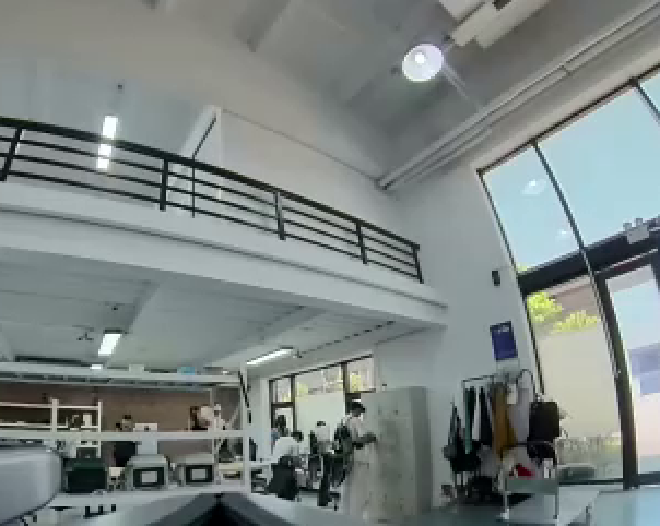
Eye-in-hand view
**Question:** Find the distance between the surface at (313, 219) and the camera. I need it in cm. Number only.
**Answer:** 400

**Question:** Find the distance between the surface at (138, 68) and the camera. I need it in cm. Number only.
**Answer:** 332

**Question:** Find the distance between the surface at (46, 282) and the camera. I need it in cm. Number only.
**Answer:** 240

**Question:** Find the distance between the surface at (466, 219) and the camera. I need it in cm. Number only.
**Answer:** 507

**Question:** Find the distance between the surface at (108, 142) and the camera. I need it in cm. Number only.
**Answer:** 254

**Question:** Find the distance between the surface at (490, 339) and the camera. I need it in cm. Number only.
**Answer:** 438

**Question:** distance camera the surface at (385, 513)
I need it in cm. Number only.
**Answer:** 401

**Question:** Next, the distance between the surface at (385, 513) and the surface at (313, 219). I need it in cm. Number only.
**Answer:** 414

